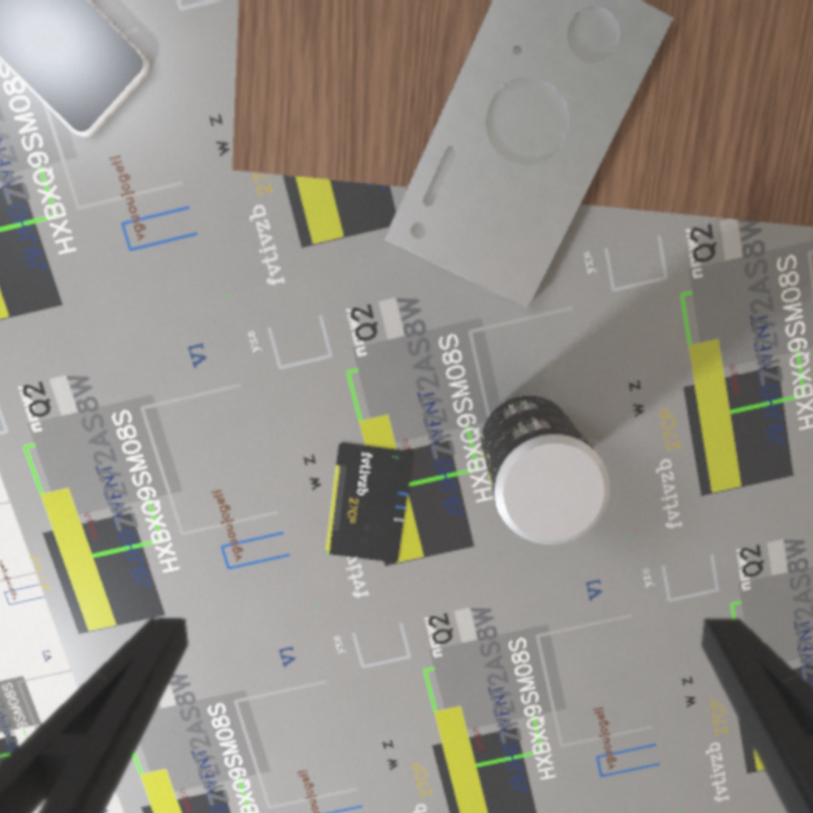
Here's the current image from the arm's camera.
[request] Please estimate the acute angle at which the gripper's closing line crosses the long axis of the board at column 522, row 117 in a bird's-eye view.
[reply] 64 deg
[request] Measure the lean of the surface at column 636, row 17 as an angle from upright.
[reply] 90 deg
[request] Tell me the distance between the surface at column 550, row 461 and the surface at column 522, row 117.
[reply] 228 millimetres
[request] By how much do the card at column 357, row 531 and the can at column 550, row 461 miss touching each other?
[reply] 49 millimetres
